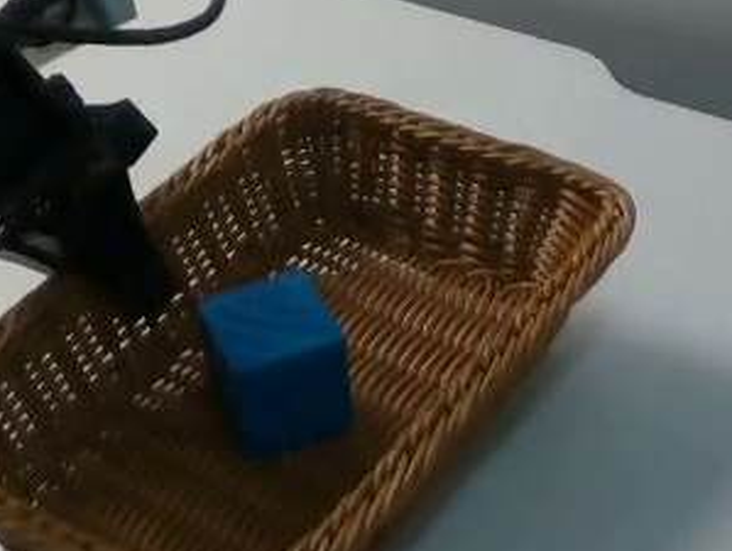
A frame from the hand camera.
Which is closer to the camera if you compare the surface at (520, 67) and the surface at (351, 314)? The surface at (351, 314).
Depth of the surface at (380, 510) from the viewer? ~53.1 cm.
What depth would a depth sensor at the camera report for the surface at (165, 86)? ~94.4 cm.
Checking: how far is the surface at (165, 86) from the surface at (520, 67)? ~22.2 cm.
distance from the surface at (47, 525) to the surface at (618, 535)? ~22.8 cm.
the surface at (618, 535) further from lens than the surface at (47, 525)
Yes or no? Yes.
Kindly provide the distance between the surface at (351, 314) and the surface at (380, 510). ~19.6 cm.
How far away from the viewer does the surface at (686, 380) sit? ~68.1 cm.
